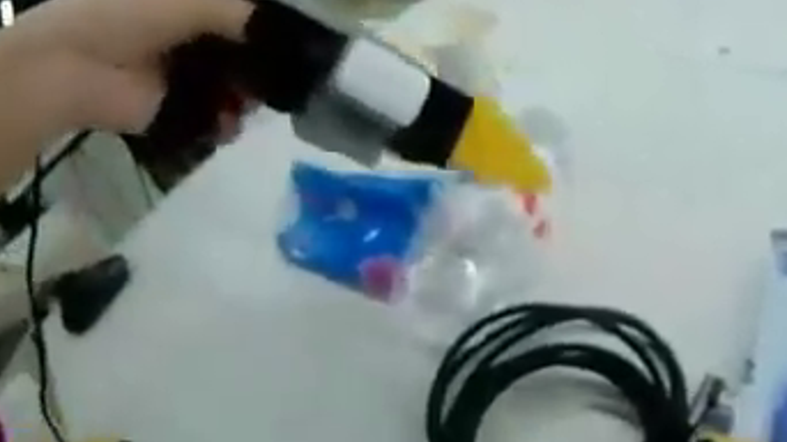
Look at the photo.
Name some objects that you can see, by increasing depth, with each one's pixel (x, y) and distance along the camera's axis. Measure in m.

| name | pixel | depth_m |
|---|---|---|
| blue white plastic packet | [447, 249] | 0.246 |
| blue plastic packet | [360, 231] | 0.322 |

